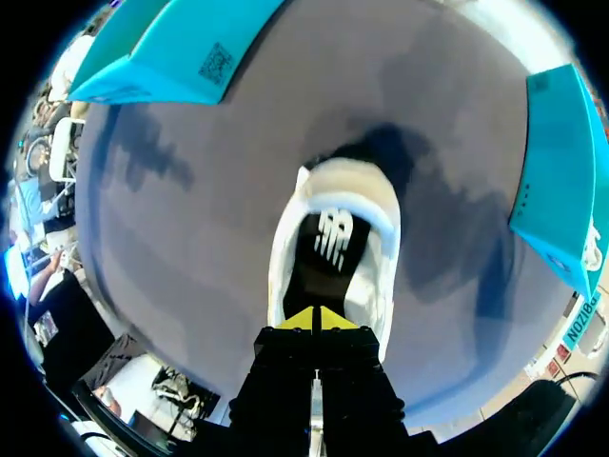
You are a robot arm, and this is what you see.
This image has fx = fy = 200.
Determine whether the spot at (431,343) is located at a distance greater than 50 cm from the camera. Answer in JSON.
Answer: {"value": false}
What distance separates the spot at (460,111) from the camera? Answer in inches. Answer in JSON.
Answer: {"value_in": 6.2}
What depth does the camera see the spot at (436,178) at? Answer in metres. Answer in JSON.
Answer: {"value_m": 0.185}
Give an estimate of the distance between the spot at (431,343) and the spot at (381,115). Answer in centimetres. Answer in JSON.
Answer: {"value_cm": 32.7}
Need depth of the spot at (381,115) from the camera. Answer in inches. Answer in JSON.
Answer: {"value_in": 6.8}
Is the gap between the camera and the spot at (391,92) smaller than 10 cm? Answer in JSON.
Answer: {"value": false}
